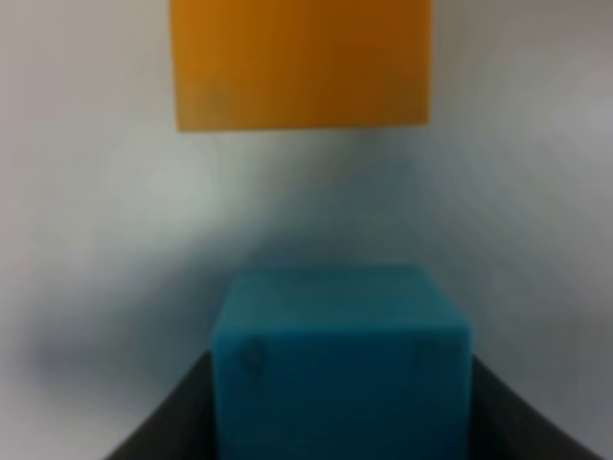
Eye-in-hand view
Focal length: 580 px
camera-nearest of the surface at column 299, row 241 and the surface at column 336, row 313: surface at column 336, row 313
the surface at column 215, row 233 depth (millimeters): 128
distance from camera to the surface at column 24, row 289 (millimeters): 131
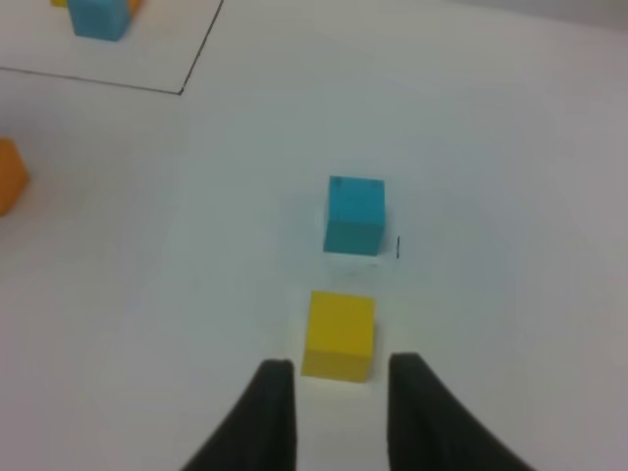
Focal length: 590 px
the surface at column 324, row 183 depth (millimeters): 476
distance from camera to the surface at column 99, row 252 (millimeters): 420
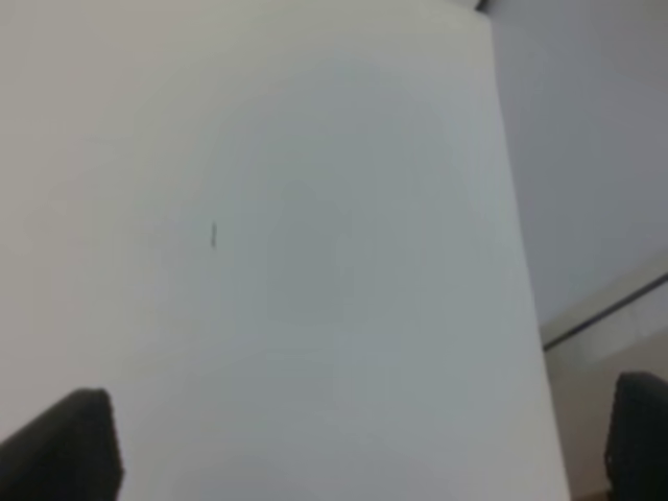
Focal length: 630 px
the surface at column 225, row 258 depth (millimeters): 478
distance from camera to the surface at column 235, row 475 (millimeters): 399
